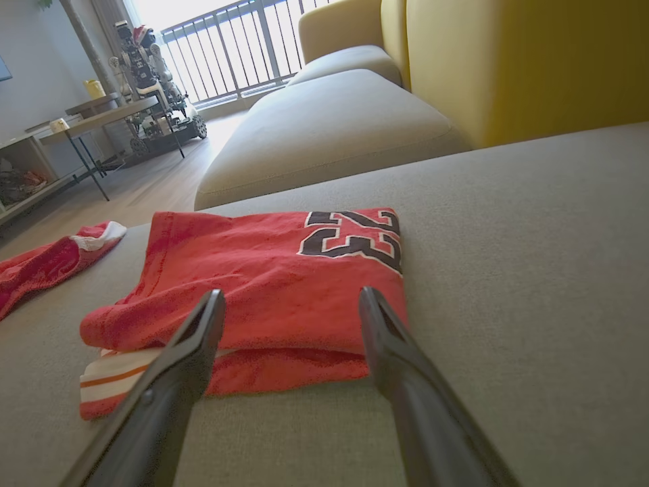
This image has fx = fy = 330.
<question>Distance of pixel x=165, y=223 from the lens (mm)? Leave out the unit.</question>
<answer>289</answer>
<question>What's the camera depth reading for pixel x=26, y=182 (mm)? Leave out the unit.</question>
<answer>2091</answer>
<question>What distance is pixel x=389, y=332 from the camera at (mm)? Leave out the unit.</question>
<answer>87</answer>
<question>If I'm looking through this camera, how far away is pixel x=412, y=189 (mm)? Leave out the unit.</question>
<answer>358</answer>
